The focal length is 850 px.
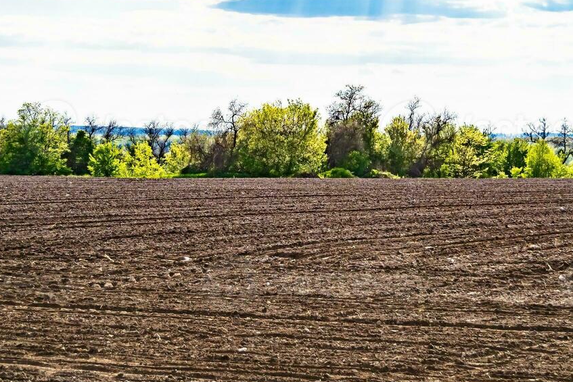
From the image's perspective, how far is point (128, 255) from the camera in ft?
62.4

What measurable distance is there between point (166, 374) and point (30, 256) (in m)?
9.01

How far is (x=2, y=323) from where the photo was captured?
12958 millimetres

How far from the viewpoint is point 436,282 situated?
16.4 m

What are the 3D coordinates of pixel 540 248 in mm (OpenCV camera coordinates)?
(6104, 1378, 20543)

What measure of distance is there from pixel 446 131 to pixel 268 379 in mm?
71086

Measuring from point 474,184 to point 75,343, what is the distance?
3132cm

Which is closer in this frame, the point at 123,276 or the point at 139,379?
the point at 139,379

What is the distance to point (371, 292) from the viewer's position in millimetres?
15503

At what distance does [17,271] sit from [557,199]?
21985 millimetres

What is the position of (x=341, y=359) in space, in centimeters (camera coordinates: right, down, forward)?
(74, 224, 1142)

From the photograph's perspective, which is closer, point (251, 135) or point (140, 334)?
point (140, 334)

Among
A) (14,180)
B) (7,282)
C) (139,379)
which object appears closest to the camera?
(139,379)

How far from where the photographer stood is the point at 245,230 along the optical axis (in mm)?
23036

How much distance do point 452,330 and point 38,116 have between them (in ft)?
217

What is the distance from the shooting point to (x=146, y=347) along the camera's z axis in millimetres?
11807

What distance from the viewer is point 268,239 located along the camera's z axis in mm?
21424

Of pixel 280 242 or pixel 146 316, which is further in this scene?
pixel 280 242

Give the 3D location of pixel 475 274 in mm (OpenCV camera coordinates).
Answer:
(3837, 1681, 17307)

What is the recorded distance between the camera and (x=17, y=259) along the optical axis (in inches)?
719

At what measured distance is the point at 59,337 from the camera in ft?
40.1

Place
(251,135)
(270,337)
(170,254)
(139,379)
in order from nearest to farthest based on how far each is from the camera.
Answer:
1. (139,379)
2. (270,337)
3. (170,254)
4. (251,135)

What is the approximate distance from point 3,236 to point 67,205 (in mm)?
6992
